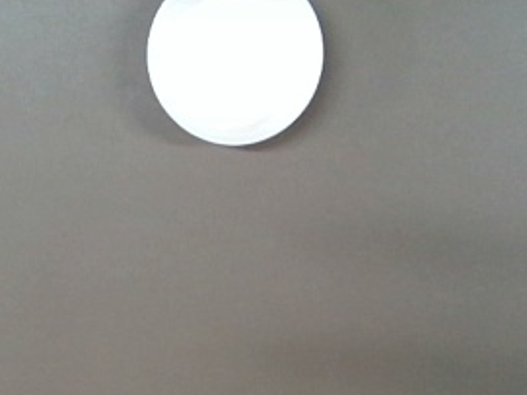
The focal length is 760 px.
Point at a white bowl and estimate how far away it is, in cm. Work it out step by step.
Pixel: (234, 35)
Edge pixels: (148, 53), (321, 53)
Apparent size = 321 - 148 = 173 px
True size ~ 12.3 cm
Distance from the camera = focal length * true size / apparent size = 760 * 12.3 / 173 = 54.0 cm
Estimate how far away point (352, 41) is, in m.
0.552
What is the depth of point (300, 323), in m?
0.606
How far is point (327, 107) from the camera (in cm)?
56.4
